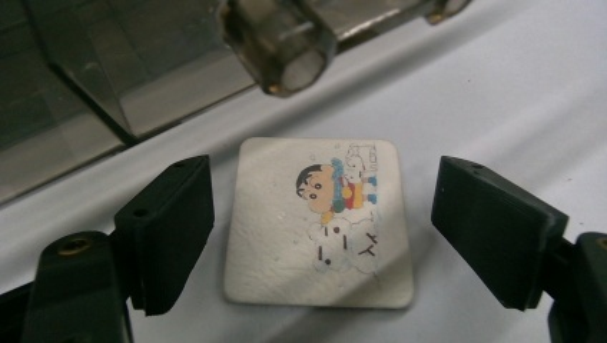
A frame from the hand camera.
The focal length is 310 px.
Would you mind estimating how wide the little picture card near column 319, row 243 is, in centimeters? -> 5.8 centimeters.
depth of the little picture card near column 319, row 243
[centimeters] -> 10.1 centimeters.
